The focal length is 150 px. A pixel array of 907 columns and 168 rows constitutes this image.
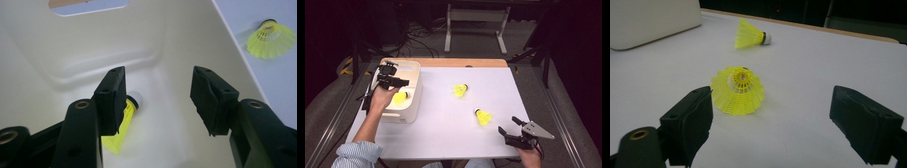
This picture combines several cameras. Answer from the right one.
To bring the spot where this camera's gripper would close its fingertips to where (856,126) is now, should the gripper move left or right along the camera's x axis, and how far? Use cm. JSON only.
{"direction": "right", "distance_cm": 4.2}

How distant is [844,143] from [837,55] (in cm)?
21.1

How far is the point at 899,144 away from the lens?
64mm

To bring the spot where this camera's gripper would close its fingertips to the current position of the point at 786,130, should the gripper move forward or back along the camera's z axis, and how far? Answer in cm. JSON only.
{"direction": "forward", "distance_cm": 6.1}

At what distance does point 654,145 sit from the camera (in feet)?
0.167

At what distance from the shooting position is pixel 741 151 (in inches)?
6.06

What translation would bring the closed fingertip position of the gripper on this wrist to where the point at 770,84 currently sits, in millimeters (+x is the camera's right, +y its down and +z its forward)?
(10, -5, 125)

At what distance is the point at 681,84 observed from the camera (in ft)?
0.790

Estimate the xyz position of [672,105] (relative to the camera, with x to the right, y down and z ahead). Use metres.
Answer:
(-0.116, 0.029, 0.205)

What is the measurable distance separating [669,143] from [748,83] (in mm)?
163

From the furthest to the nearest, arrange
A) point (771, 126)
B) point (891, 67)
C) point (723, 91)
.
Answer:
point (891, 67), point (723, 91), point (771, 126)

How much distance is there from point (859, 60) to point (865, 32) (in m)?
1.367

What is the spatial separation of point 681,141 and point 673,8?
1.376 feet

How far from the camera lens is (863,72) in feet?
0.863

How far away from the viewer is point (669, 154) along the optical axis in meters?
0.063

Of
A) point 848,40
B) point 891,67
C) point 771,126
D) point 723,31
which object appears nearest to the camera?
point 771,126

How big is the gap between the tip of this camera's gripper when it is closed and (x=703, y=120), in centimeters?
5.2

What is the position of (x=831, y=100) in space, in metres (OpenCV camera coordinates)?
(0.101, 0.023, 0.210)

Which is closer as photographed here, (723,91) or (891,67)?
(723,91)

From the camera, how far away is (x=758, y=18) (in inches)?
23.22

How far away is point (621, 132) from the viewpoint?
173 millimetres

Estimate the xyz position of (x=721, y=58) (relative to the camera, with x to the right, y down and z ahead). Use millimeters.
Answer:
(-73, -49, 303)

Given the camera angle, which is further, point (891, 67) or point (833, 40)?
point (833, 40)

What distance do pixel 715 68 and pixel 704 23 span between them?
27.9cm

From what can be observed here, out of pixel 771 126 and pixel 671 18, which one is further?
pixel 671 18

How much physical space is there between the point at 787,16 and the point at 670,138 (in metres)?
1.981

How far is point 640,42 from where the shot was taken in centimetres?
34.9
